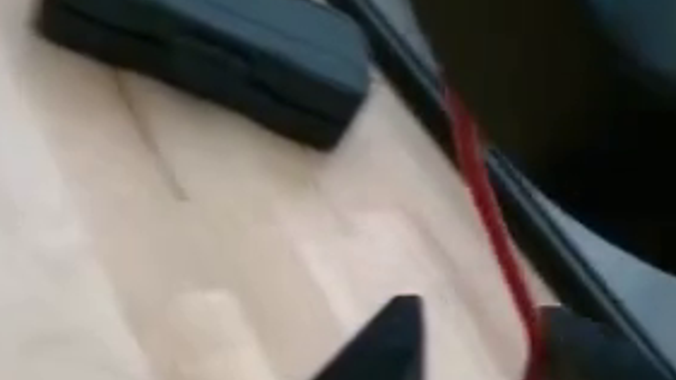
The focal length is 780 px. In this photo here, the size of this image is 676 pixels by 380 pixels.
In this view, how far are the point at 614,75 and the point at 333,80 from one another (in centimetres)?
29.2

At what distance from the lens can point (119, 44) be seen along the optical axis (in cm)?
36.4

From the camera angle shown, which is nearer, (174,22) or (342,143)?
(174,22)

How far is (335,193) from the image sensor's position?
38.1 cm

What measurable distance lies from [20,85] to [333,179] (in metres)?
0.145

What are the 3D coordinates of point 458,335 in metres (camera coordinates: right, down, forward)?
(0.055, 0.065, 0.346)

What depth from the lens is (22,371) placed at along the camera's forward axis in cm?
24.3

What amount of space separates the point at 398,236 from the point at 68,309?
0.166 meters

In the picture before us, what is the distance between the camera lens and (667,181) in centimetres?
9.5

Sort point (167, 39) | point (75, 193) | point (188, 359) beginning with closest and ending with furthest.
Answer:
point (188, 359), point (75, 193), point (167, 39)

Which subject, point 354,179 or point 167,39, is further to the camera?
point 354,179

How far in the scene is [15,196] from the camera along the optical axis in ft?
0.953

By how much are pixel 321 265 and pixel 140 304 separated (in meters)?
0.085

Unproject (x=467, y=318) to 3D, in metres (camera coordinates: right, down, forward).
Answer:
(0.061, 0.060, 0.358)

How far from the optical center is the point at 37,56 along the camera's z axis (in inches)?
13.92

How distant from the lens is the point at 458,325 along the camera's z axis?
351 mm

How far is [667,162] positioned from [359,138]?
33.6cm

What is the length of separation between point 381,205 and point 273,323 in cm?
11.1

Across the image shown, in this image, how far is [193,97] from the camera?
1.260 feet

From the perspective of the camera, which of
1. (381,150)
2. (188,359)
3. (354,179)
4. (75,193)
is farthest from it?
(381,150)

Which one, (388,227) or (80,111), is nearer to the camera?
(80,111)

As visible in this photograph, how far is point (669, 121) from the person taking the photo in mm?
92

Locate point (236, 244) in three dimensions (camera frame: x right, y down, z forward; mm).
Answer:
(-40, 22, 325)
